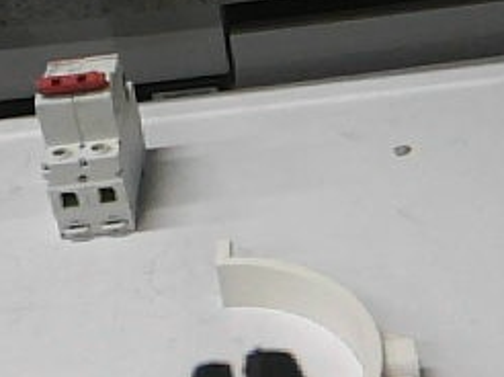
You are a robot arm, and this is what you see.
How long would the breaker near (x=89, y=117) be if I held it up to a ruler? Reply in plain English. The overall length of the breaker near (x=89, y=117) works out to 8.3 cm.
From this vantage point, how far off is the breaker near (x=89, y=117)? Reply in plain English. Seen from the camera, the breaker near (x=89, y=117) lies at a depth of 45.6 cm.
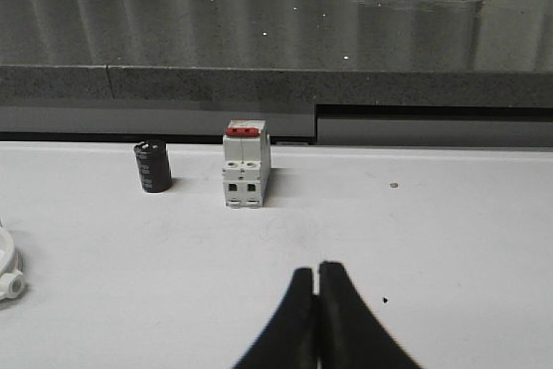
How long would the black cylinder near (x=152, y=160) be if I held it up to a ruler? Reply in plain English. The overall length of the black cylinder near (x=152, y=160) works out to 5.2 cm.
From this vantage point, how far off is the breaker near (x=245, y=140)? Reply in plain English. Seen from the camera, the breaker near (x=245, y=140) lies at a depth of 45.2 cm.
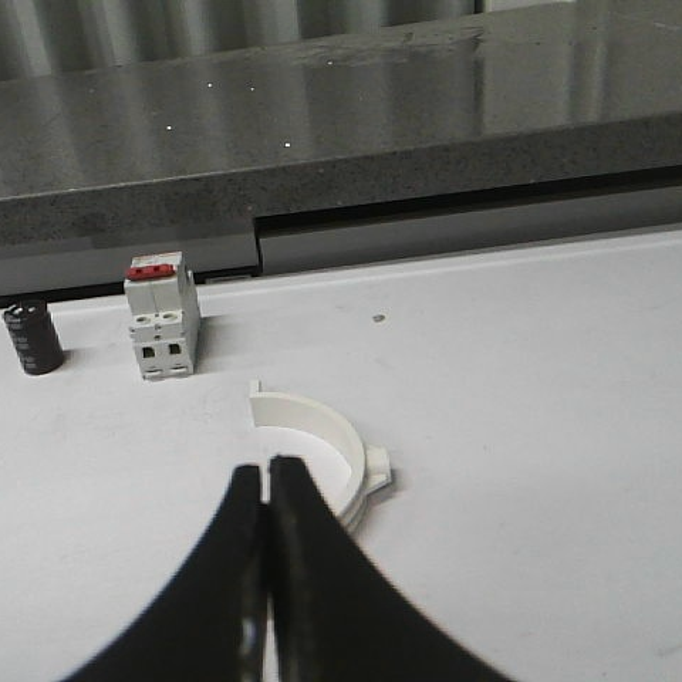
From this vantage point, how far off is the breaker near (x=161, y=294)? Reply in plain English. Seen from the camera, the breaker near (x=161, y=294) lies at a depth of 45.6 cm.
